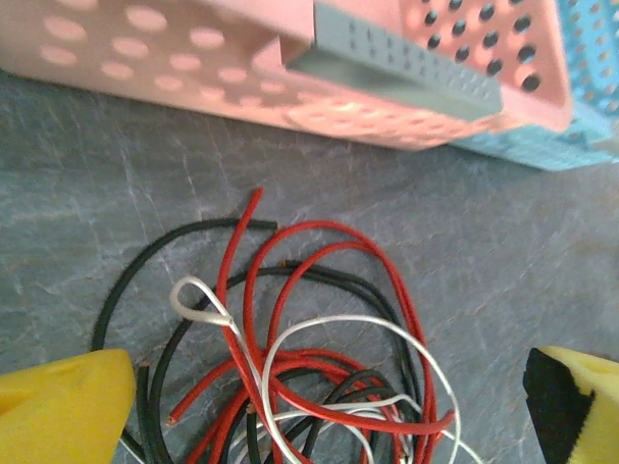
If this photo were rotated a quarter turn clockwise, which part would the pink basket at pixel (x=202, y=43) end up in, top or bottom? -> top
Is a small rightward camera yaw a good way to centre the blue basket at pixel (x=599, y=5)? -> yes
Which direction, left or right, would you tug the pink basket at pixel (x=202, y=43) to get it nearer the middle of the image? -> right
